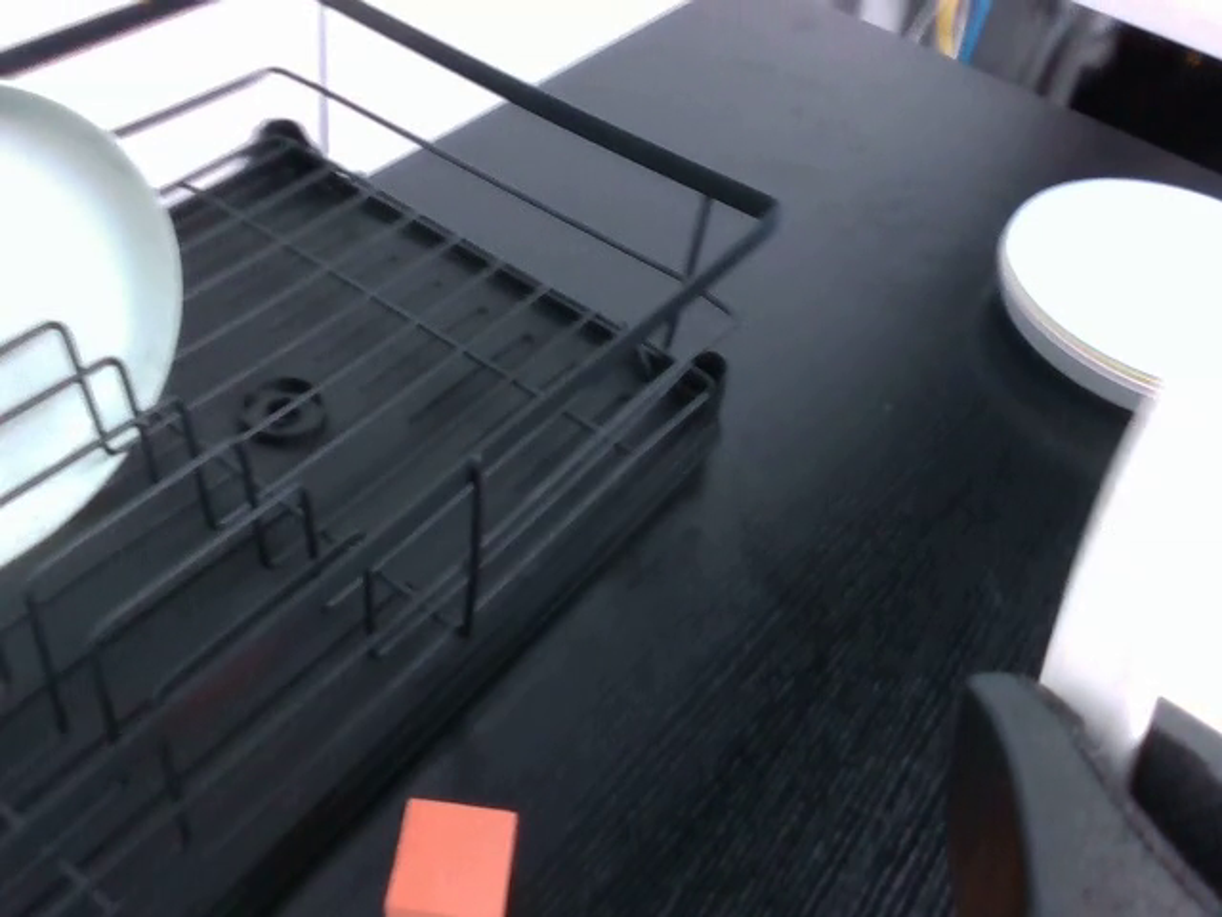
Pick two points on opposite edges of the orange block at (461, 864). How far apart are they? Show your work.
True size ≈ 3.8 cm
Endpoints: (394, 855), (510, 871)
Size in pixels = √((510 - 394)² + (871 - 855)²) = 117 px
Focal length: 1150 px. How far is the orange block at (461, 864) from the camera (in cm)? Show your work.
Depth = focal length × true size / size in pixels = 1150 × 3.8 / 117 = 37.4 cm
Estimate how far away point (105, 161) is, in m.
0.43
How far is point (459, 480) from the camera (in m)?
0.40
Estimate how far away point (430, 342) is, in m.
0.60
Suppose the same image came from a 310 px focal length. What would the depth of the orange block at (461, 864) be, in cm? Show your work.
Depth = focal length × true size / size in pixels = 310 × 3.8 / 117 = 10.1 cm
